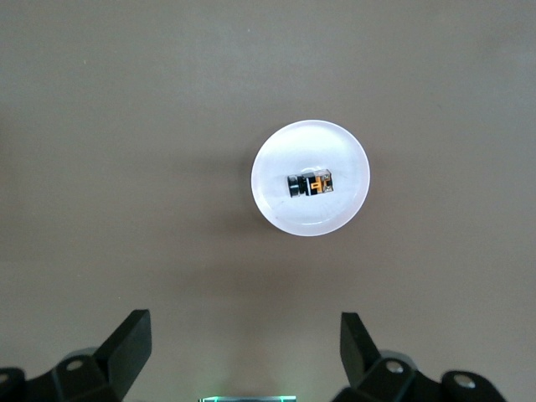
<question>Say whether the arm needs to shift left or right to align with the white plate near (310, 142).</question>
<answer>Right.</answer>
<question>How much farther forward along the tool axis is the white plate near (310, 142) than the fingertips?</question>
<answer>35cm.</answer>
